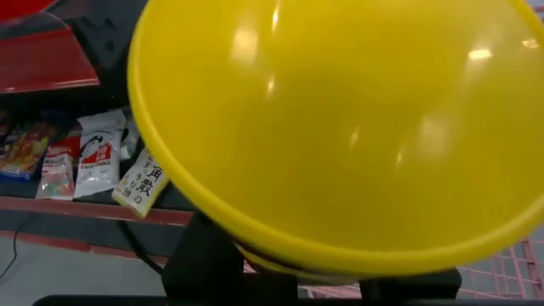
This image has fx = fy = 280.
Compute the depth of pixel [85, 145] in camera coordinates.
Approximately 27.9 inches
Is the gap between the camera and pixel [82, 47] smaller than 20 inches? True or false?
True
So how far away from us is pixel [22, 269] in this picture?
Approximately 49.4 inches
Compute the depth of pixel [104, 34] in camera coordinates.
Approximately 8.0 inches
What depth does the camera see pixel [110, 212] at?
Approximately 26.0 inches
